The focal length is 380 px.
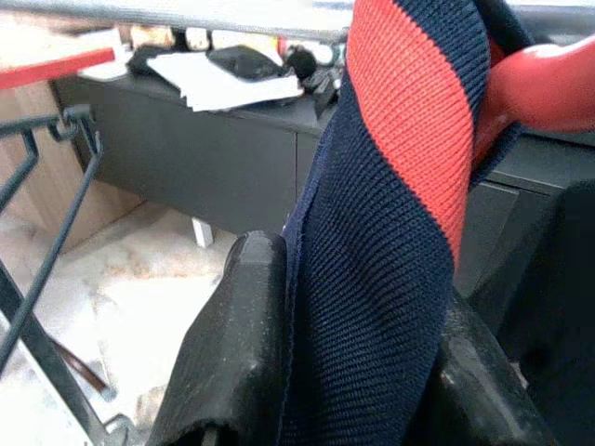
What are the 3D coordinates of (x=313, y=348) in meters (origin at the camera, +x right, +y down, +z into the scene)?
(0.002, 0.023, 0.067)

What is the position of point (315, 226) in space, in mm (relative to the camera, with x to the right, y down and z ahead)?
(3, 1, 68)

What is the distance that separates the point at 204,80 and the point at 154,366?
2.197ft

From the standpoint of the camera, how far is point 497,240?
1.926 ft

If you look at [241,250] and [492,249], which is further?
[492,249]

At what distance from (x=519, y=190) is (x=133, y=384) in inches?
34.63

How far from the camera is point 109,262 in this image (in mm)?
1175

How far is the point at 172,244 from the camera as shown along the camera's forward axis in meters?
1.24

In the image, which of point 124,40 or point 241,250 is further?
point 124,40

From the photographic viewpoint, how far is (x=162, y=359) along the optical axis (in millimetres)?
910

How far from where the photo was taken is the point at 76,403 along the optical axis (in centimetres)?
46.5

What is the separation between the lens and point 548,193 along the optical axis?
521 mm

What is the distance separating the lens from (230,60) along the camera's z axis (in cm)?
81.2

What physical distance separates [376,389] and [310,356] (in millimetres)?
13

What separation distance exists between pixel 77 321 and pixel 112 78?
25.09 inches

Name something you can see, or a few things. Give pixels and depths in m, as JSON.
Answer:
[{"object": "navy-and-red garment", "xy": [390, 233], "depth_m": 0.057}]

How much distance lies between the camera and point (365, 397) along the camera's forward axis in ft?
0.19

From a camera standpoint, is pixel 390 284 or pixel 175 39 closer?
pixel 390 284
